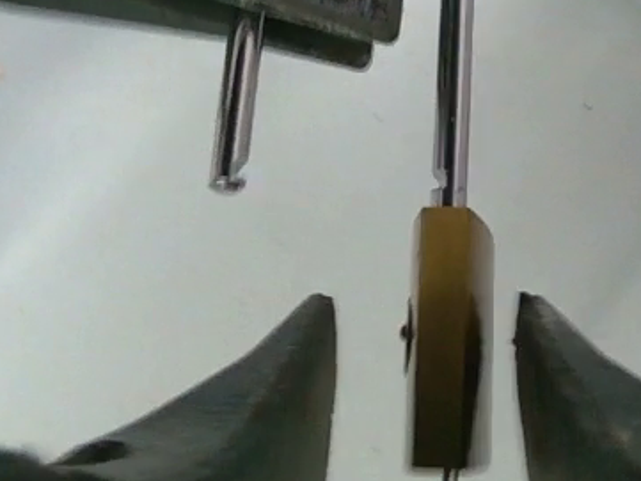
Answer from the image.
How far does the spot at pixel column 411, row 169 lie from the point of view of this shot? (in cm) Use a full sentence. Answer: The camera is separated from the spot at pixel column 411, row 169 by 34.0 cm.
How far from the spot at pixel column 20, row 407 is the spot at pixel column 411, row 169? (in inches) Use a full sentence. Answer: The distance from the spot at pixel column 411, row 169 to the spot at pixel column 20, row 407 is 7.6 in.
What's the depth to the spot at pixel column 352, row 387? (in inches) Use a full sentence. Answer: Along the camera's viewing axis, the spot at pixel column 352, row 387 is 11.9 in out.
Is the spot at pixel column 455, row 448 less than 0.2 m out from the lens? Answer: yep
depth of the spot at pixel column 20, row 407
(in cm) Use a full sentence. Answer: Seen from the camera, the spot at pixel column 20, row 407 lies at a depth of 33.8 cm.
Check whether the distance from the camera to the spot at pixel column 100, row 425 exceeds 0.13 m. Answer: yep
